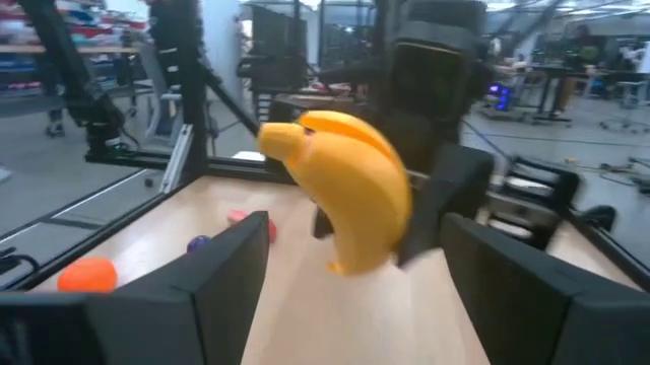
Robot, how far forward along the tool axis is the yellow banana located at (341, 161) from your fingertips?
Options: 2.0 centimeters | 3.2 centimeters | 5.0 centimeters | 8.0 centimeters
2.0 centimeters
